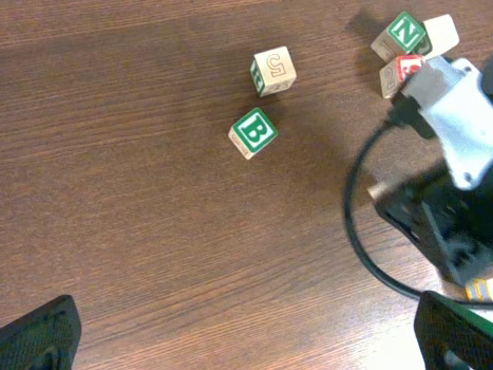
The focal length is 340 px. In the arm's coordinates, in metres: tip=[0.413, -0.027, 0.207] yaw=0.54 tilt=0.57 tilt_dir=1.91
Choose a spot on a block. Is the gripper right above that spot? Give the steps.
Block: pixel (273, 72)
Spot straight below the gripper: (217, 253)
Offset right in the image ~ 0.044 m
Offset up in the image ~ 0.157 m
Image right, in the arm's axes = (cos(yaw), sin(yaw)) = (cos(0.54), sin(0.54)) = (0.858, 0.514)
Image up, in the arm's axes = (-sin(yaw), cos(yaw)) = (-0.514, 0.858)
Move = offset right * image right + offset up * image up = 0.044 * (0.858, 0.514) + 0.157 * (-0.514, 0.858) = (-0.043, 0.157) m
New position = tip + move = (0.413, -0.027) + (-0.043, 0.157) = (0.370, 0.130) m
Distance to move = sqrt((-0.043)**2 + 0.157**2) = 0.163 m
Lined up (within 0.02 m)? 0.163 >= 0.02, so no
